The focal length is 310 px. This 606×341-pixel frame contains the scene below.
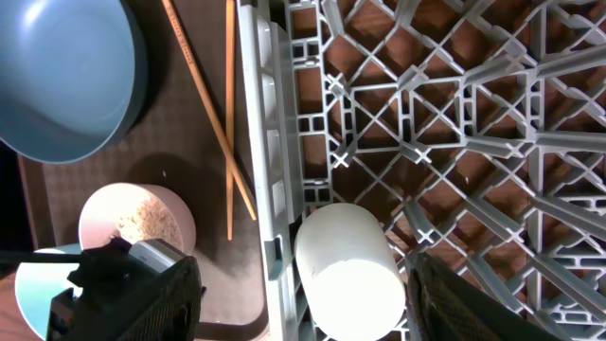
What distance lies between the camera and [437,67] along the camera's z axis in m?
0.26

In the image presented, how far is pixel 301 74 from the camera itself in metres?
0.28

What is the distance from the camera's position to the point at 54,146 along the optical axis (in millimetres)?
326

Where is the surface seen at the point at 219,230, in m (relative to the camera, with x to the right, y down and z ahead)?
(-0.087, 0.067, 0.332)

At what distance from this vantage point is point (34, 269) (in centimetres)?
35.0

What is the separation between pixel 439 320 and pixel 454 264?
0.822 feet

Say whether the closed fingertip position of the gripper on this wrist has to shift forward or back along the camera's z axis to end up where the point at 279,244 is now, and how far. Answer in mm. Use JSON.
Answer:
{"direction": "forward", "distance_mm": 139}

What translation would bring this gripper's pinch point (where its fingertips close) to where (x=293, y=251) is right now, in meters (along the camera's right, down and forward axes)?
(-0.006, 0.035, 0.166)

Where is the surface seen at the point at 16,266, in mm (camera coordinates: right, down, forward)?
(-344, 119, 370)

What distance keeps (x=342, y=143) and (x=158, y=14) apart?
0.753 ft

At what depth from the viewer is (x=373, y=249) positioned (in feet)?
0.63

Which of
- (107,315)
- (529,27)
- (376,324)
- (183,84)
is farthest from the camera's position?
(183,84)

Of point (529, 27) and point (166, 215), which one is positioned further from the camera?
point (166, 215)

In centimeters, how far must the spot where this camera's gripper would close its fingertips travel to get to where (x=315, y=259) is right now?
10.5

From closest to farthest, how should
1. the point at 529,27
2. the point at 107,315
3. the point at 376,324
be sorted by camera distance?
the point at 107,315 < the point at 376,324 < the point at 529,27

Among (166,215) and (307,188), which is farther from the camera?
(166,215)

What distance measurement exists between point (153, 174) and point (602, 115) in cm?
40.8

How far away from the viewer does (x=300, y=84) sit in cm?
28.7

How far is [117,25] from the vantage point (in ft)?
1.03

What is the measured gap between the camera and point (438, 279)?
2.90 inches

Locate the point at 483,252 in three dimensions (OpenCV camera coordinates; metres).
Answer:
(0.161, 0.073, 0.267)

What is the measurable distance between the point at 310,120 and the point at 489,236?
19.2 cm

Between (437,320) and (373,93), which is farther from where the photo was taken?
(373,93)

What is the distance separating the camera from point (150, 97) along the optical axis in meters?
0.33

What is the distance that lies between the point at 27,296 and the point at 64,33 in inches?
11.99

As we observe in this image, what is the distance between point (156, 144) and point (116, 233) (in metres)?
0.11

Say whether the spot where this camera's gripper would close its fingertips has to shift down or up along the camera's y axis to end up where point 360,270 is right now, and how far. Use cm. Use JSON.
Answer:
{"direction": "down", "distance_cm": 2.5}
